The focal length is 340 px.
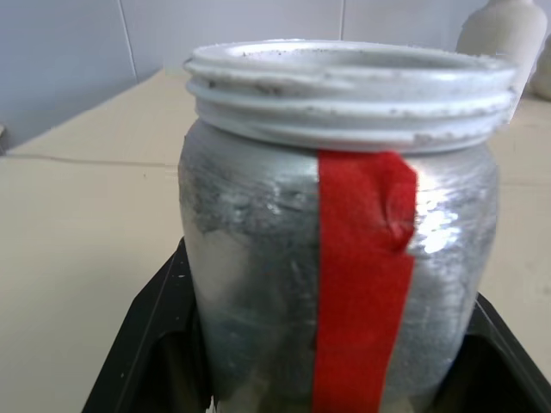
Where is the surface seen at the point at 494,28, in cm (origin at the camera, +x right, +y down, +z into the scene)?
(23.9, -19.5, 36.4)

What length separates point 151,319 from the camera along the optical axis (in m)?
0.059

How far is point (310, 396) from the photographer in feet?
0.186

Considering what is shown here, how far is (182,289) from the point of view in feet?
0.213

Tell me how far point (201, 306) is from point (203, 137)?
3.0cm

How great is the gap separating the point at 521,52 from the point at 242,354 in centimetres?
45.7

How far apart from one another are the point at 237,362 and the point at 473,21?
46.2cm

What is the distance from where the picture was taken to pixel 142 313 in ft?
0.201

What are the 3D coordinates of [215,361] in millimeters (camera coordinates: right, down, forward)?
(-11, 28, 61)

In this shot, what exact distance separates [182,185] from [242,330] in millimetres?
27

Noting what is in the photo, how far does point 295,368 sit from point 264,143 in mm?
37

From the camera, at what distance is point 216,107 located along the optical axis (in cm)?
5.5

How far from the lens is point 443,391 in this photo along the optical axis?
61 millimetres

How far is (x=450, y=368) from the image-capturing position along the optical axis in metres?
0.060

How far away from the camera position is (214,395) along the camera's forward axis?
0.216 feet

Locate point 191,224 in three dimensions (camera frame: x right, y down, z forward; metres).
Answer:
(-0.014, 0.003, 0.057)

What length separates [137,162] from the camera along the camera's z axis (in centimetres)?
27.7
